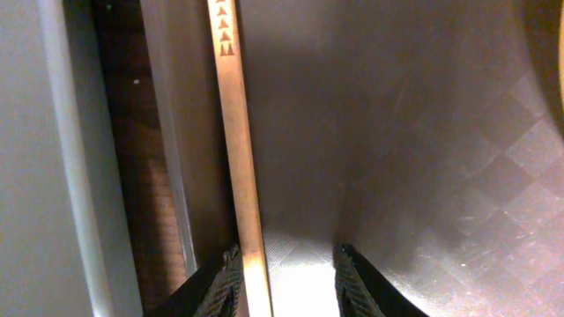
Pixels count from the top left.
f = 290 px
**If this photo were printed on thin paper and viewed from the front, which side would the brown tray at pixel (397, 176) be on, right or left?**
right

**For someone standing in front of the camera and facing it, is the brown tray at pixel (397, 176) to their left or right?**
left

